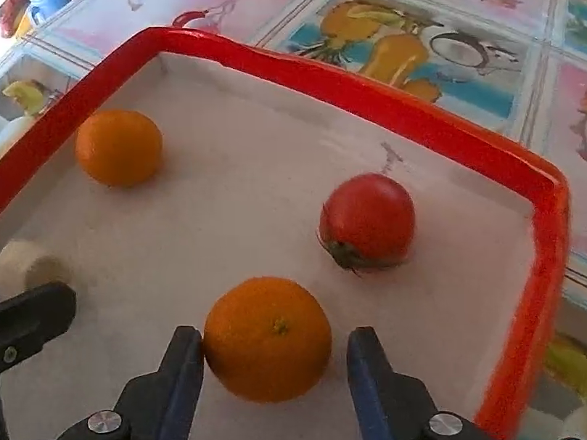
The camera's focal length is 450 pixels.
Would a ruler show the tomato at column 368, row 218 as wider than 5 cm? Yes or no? no
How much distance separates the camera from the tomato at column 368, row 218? About 13.1 cm from the camera.
